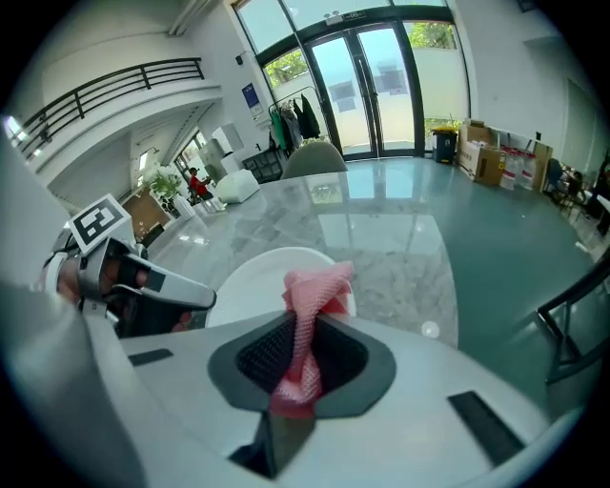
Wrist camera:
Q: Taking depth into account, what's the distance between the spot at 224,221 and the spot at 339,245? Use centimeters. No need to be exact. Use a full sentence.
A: The 3D distance between the spot at 224,221 and the spot at 339,245 comes to 32 centimeters.
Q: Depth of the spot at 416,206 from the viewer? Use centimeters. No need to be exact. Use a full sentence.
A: Seen from the camera, the spot at 416,206 lies at a depth of 18 centimeters.
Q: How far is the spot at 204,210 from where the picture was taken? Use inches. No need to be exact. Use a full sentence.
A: Looking through the camera, the spot at 204,210 is about 22 inches away.
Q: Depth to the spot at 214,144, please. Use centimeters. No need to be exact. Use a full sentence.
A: Along the camera's viewing axis, the spot at 214,144 is 259 centimeters out.
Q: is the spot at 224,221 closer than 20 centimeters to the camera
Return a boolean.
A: False
